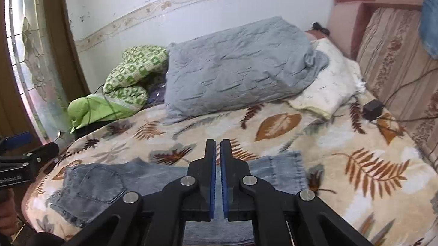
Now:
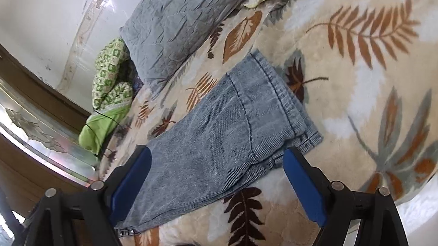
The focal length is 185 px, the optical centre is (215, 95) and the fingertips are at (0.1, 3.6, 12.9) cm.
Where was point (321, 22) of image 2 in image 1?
[345, 153]
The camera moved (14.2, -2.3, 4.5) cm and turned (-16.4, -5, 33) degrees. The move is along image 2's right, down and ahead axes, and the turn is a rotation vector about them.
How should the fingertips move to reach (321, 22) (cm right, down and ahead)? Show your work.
Same point in image 1: (345, 153)
Lens distortion: too large to triangulate
Depth: about 25.1 cm
Right of the camera: about 17.4 cm
Down from the camera: about -12.0 cm
Offset = (right, down, depth) - fingertips = (17.4, -12.0, 25.1) - (0.1, 3.6, 12.9) = (17.3, -15.6, 12.2) cm
Would the fingertips close on that exact spot? no
